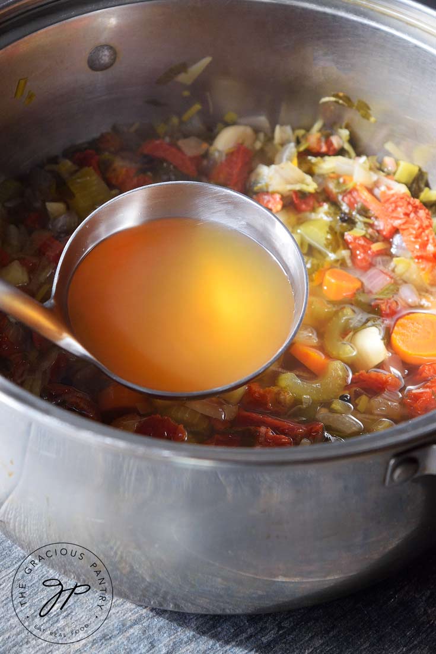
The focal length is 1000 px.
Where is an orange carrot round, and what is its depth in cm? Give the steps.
Location: (309, 357)
Endpoints: (290, 345), (325, 367)
Size in pixels = √((325 - 290)² + (367 - 345)²) = 41 px
Actual size ≈ 1.7 cm
Depth = focal length · actual size / size in pixels = 1000 · 1.7 / 41 = 41.5 cm
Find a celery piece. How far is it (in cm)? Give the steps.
Location: (320, 385)
Endpoints: (280, 388), (347, 379)
Size in pixels = √((347 - 280)² + (388 - 379)²) = 68 px
Actual size ≈ 2.7 cm
Depth = focal length · actual size / size in pixels = 1000 · 2.7 / 68 = 39.7 cm
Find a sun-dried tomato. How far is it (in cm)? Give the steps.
Location: (282, 426)
Endpoints: (236, 416), (323, 435)
Size in pixels = √((323 - 236)² + (435 - 416)²) = 89 px
Actual size ≈ 3.5 cm
Depth = focal length · actual size / size in pixels = 1000 · 3.5 / 89 = 39.3 cm
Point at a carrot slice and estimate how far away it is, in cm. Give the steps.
Location: (120, 399)
Endpoints: (98, 398), (149, 400)
Size in pixels = √((149 - 98)² + (400 - 398)²) = 51 px
Actual size ≈ 2.0 cm
Depth = focal length · actual size / size in pixels = 1000 · 2.0 / 51 = 39.2 cm
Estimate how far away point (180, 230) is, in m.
0.438
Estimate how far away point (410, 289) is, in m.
0.448
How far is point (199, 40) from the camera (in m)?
0.451
